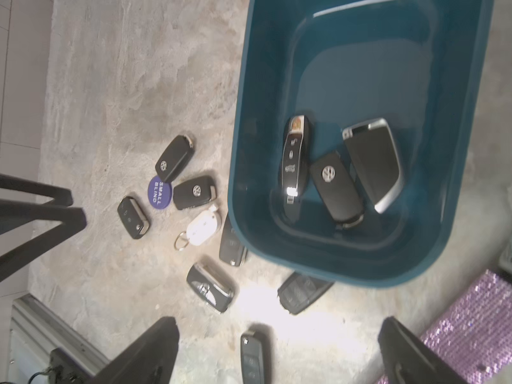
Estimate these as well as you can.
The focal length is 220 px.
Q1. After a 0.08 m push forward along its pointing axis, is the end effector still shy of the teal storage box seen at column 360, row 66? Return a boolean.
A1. True

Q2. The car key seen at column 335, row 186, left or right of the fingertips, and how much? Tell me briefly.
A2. Estimate: 0.055 m to the right.

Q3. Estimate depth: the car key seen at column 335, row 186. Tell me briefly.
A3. Somewhere near 0.209 m.

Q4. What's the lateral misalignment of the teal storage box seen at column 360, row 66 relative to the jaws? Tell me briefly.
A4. About 0.081 m to the right.

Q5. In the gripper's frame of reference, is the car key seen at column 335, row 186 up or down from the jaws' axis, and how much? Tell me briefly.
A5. Looks like 0.007 m up.

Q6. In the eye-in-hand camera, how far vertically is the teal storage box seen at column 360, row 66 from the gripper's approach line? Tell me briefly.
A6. Target offset 0.104 m up.

